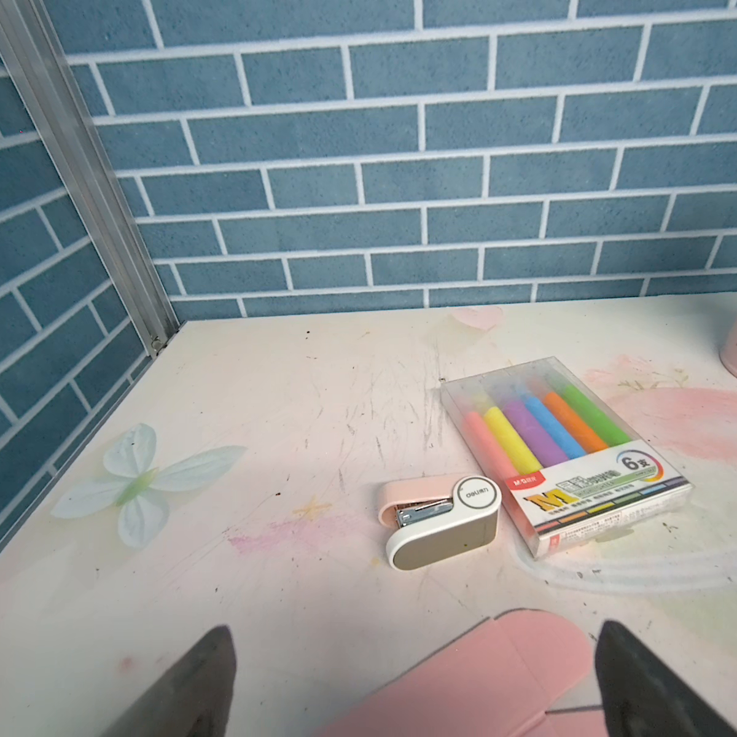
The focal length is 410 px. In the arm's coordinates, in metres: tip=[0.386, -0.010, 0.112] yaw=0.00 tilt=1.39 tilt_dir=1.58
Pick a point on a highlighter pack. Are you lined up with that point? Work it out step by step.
Highlighter pack: at (585, 479)
Spot straight below the gripper: below the image
Error right in the image ≈ 0.099 m
Error up in the image ≈ 0.120 m
Image right, in the arm's axes = (cos(yaw), sin(yaw)) = (cos(0.00), sin(0.00)) = (1.000, 0.000)
Image up, in the arm's axes = (-sin(yaw), cos(yaw)) = (0.000, 1.000)
Move = error right × image right + error up × image up = 0.099 × (1.000, 0.000) + 0.120 × (0.000, 1.000) = (0.099, 0.120) m
New position = tip + move = (0.386, -0.010) + (0.099, 0.120) = (0.485, 0.110) m
Length of the move = √(0.099² + 0.120²) = 0.156 m
Lined up (within 0.02 m)? 0.156 ≥ 0.02, so no
